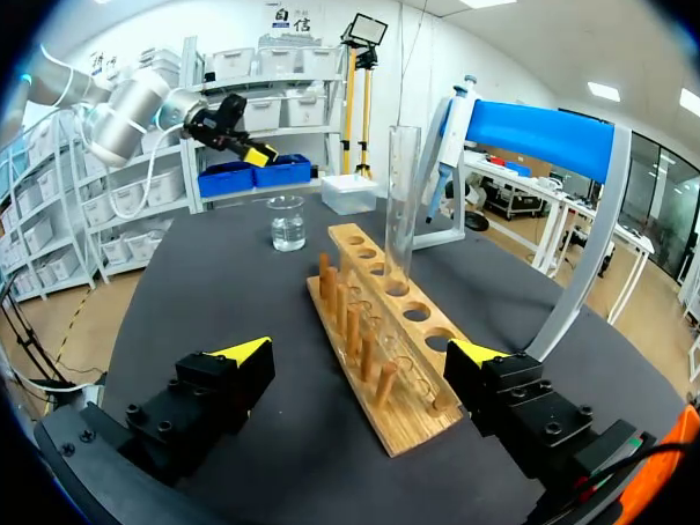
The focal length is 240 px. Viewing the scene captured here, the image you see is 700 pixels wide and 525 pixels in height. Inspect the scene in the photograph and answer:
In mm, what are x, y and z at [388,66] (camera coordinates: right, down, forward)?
(373, -2050, 1926)

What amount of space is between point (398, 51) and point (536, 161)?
2.195 metres

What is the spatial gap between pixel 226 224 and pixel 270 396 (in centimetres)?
44.7

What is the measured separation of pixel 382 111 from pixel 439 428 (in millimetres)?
2674

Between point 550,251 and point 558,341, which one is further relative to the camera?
point 550,251

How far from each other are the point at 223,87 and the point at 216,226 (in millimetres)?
1464

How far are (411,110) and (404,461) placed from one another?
2.906m

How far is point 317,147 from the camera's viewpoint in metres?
2.164

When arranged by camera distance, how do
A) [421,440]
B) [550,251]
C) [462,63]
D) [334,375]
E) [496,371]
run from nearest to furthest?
[496,371]
[421,440]
[334,375]
[550,251]
[462,63]

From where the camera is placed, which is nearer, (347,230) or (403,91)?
(347,230)

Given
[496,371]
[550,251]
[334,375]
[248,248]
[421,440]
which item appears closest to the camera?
[496,371]

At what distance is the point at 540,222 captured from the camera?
279.3 centimetres

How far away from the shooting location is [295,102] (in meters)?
1.389

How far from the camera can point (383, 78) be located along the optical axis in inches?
78.28

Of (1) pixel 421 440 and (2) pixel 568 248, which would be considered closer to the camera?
(1) pixel 421 440

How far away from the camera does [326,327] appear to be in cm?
25.6

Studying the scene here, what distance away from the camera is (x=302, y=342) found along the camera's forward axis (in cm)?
25.0

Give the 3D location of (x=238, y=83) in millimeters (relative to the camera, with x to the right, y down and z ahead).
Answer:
(-776, -1202, 1203)

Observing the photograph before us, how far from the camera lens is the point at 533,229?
2556mm

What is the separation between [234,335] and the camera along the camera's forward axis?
0.252 meters

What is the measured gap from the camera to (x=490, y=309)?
0.288 m

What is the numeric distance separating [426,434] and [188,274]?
1.325 ft

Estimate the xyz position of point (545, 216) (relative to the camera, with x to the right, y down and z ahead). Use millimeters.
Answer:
(3221, -738, 3032)
